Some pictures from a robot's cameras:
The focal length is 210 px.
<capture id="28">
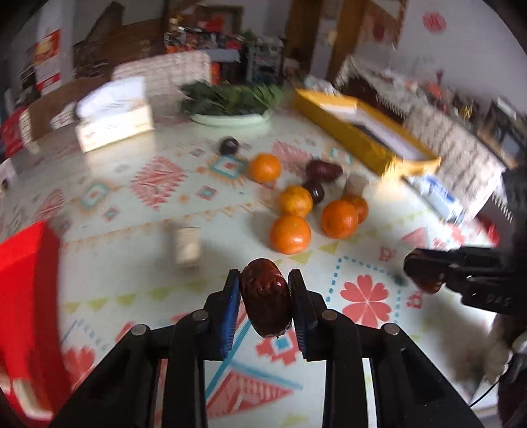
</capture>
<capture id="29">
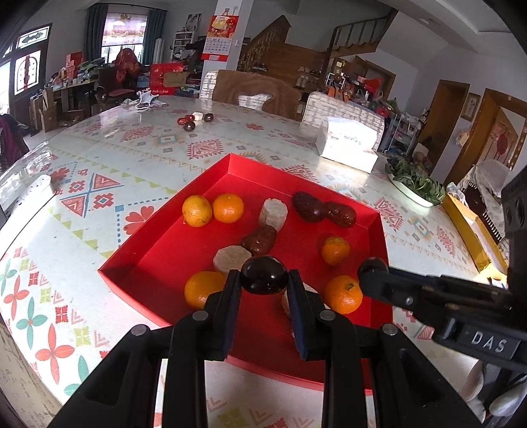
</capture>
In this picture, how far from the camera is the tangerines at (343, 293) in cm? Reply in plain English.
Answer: The scene depth at the tangerines at (343, 293) is 15.5cm.
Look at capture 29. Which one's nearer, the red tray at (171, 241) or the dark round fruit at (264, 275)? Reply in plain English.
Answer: Between the red tray at (171, 241) and the dark round fruit at (264, 275), the lens is nearest to the dark round fruit.
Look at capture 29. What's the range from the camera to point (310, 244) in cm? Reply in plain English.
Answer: The scene depth at point (310, 244) is 23.1cm.
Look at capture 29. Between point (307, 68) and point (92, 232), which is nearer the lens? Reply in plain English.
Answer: Out of point (92, 232) and point (307, 68), closest to the camera is point (92, 232).
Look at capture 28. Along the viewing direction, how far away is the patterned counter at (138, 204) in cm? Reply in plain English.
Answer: The distance between the lens and the patterned counter at (138, 204) is 19.7cm.
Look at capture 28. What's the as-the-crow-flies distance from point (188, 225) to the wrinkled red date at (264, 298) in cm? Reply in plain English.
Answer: As the crow flies, point (188, 225) to the wrinkled red date at (264, 298) is 11.8cm.
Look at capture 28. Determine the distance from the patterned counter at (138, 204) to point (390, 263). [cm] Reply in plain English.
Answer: The actual distance between the patterned counter at (138, 204) and point (390, 263) is close to 27.6cm.
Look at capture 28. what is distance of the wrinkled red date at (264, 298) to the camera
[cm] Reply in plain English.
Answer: The camera is separated from the wrinkled red date at (264, 298) by 9.7cm.
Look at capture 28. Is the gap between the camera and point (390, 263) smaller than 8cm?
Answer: no
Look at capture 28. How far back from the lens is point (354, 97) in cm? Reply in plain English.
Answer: By my estimate, point (354, 97) is 140.4cm from the camera.
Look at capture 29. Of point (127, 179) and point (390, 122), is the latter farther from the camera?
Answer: yes
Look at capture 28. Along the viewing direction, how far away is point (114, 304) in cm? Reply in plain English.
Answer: The scene depth at point (114, 304) is 12.2cm.
